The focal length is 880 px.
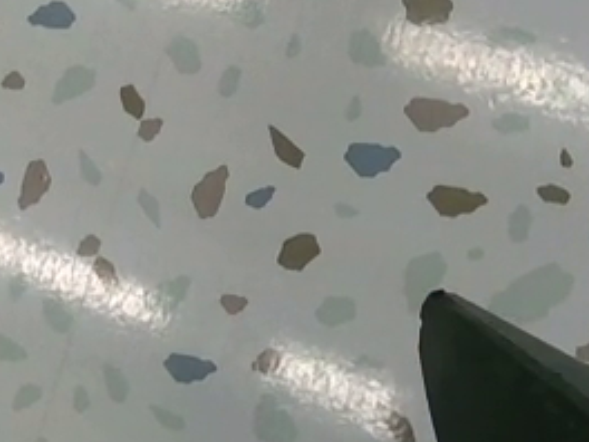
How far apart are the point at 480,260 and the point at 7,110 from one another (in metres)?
0.187

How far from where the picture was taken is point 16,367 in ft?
1.118

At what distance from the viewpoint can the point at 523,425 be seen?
0.366ft

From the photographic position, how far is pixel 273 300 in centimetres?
32.3

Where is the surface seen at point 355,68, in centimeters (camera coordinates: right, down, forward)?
(2.1, -5.4, 31.5)

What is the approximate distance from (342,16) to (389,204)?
0.224 ft

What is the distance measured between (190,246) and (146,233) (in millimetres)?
18

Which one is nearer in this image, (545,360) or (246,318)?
(545,360)

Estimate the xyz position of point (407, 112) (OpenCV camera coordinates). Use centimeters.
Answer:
(3.8, -3.8, 31.3)

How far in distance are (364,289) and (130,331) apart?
0.090m

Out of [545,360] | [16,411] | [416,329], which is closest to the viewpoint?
[545,360]

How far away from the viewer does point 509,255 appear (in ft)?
1.015

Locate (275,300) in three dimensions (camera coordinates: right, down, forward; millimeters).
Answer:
(-8, 29, 323)

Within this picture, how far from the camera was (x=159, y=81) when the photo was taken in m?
0.327

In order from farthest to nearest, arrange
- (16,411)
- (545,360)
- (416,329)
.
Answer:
(16,411)
(416,329)
(545,360)

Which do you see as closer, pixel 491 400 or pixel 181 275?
pixel 491 400

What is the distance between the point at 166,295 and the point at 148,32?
100 mm

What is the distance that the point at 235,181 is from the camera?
0.324 m

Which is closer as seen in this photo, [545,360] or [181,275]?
[545,360]

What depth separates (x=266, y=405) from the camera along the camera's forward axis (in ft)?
1.066

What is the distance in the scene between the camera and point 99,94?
0.331 m

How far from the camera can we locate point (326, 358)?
321mm

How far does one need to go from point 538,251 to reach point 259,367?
0.105 m
